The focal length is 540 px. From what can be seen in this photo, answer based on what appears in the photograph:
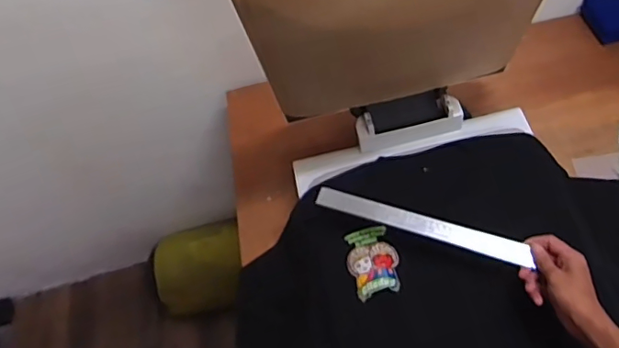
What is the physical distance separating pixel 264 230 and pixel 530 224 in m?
0.453

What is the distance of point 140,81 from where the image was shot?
1.547 m

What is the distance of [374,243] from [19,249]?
1352 mm

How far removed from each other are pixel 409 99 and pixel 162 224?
105.5 cm

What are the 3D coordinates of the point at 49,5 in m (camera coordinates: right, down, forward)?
(-0.641, -0.429, 1.445)

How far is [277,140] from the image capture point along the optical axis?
3.458 feet

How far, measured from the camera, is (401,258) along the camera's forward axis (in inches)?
31.39

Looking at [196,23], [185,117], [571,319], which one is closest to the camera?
[571,319]

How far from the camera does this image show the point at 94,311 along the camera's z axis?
1839 mm

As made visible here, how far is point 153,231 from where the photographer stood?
5.825 ft

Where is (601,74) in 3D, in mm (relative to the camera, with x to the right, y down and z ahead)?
(615, -207, 1038)

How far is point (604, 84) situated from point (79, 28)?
1.305 metres

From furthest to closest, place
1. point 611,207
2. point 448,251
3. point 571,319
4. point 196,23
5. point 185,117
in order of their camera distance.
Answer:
point 185,117, point 196,23, point 611,207, point 448,251, point 571,319

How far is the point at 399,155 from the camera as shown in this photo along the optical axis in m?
0.868

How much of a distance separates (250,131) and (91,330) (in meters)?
1.069

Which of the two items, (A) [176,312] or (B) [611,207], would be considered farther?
(A) [176,312]

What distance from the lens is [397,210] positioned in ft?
2.526

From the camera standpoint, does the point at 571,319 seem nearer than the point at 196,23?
Yes

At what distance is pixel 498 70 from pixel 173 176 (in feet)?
3.524

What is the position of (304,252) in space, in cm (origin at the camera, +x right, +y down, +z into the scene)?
(-0.2, 11.5, 83.8)

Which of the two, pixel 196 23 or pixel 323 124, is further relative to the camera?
pixel 196 23

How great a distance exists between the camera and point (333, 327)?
79.1 cm

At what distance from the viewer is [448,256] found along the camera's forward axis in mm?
769
